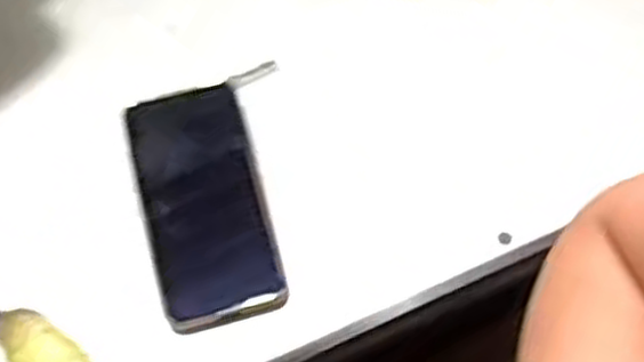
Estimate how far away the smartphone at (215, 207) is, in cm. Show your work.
Edge pixels: (173, 93), (231, 321)
Real size parallel to the image plane ≈ 15.2 cm
Size in pixels = √((231 − 173)² + (321 − 93)²) = 235 px
Focal length ≈ 890 px
Distance from the camera = focal length × real size / size in pixels = 890 × 15.2 / 235 = 57.6 cm
